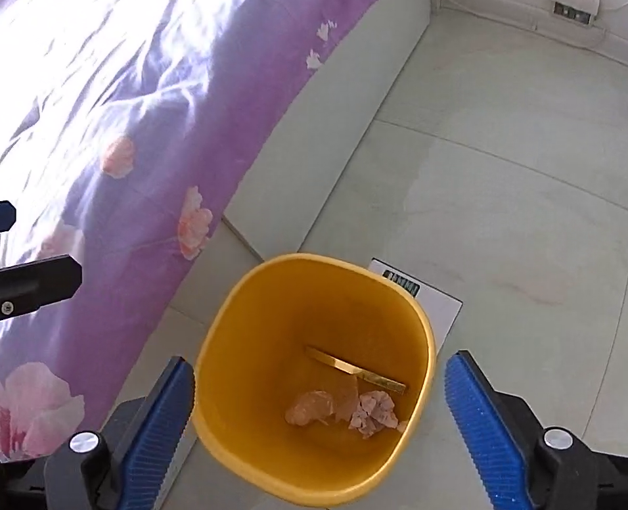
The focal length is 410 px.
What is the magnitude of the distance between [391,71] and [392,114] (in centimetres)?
11.6

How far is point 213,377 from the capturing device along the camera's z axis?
0.389m

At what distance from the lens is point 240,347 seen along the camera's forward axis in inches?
17.37

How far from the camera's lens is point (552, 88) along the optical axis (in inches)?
33.05

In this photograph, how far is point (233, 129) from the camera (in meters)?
0.430

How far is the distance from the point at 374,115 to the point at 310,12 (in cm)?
47.2

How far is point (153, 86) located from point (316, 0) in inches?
9.65

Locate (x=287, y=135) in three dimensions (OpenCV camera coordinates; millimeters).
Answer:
(-43, -191, 629)

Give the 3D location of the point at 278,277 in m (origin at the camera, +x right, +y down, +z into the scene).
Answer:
(-0.036, 0.023, 0.416)

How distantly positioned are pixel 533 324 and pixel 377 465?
1.541 ft

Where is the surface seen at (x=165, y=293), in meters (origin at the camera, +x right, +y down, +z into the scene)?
(-0.159, 0.041, 0.411)

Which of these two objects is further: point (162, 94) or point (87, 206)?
point (162, 94)

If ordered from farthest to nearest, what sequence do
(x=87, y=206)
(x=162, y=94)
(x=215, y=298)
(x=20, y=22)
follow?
(x=20, y=22) > (x=215, y=298) > (x=162, y=94) > (x=87, y=206)

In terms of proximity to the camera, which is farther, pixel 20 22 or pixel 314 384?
pixel 20 22

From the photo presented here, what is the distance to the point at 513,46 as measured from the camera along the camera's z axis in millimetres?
921

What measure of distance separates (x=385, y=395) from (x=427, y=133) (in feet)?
1.985

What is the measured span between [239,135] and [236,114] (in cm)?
2.6

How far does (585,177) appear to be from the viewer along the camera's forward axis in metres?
0.732

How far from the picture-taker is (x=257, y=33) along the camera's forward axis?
423 millimetres

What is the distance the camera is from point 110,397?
1.257ft

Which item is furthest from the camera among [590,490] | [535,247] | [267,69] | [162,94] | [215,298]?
[535,247]

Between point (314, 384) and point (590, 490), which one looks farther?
point (314, 384)

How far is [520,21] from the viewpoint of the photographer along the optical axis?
3.057 ft
